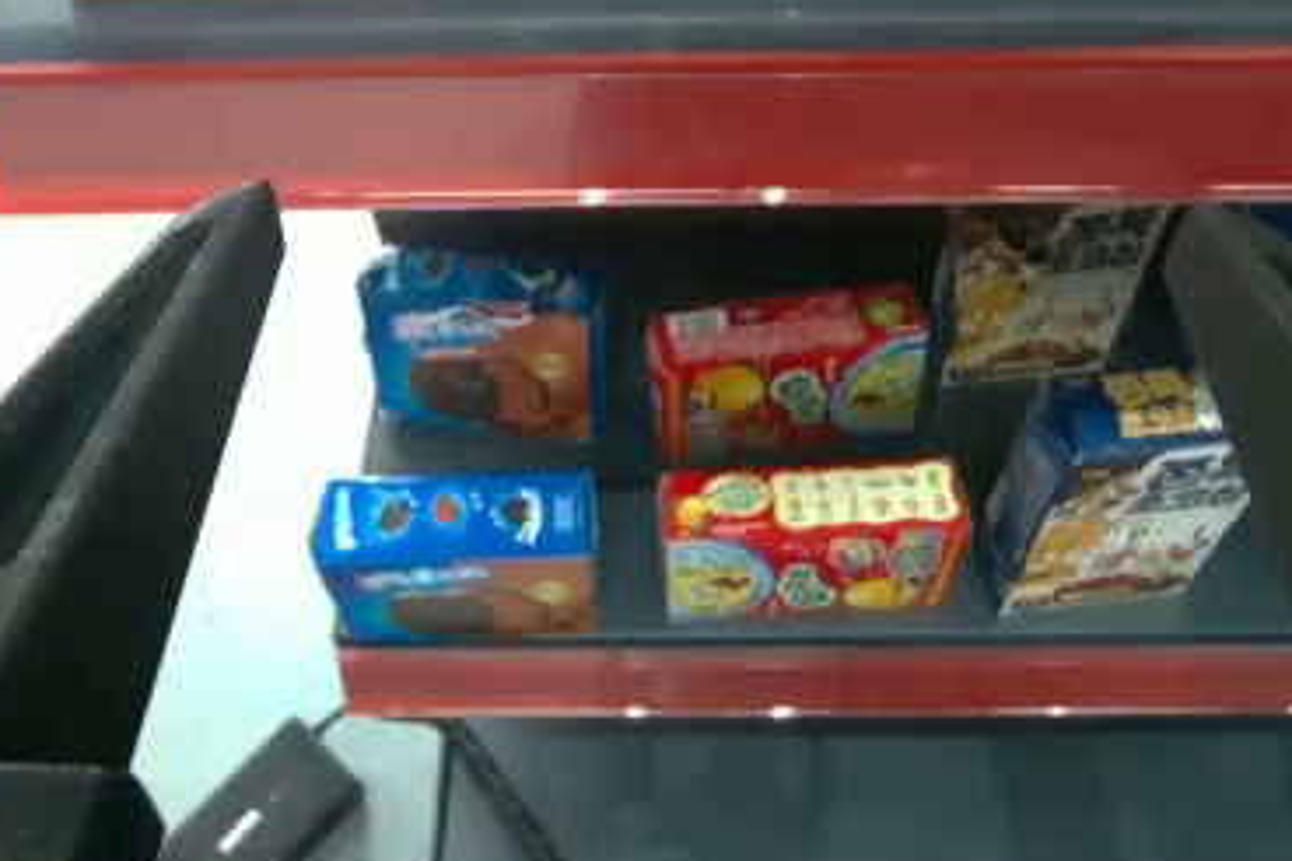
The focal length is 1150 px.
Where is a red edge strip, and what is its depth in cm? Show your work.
Position in the image: (842, 127)
Endpoints: (857, 53), (858, 200)
Span in pixels = sqrt((858 - 857)**2 + (200 - 53)**2) = 147 px
Actual span ~ 3.9 cm
Distance = focal length * actual span / span in pixels = 1150 * 3.9 / 147 = 30.5 cm
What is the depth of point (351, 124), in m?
0.294
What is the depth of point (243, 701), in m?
1.098
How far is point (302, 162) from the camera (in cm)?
30.1
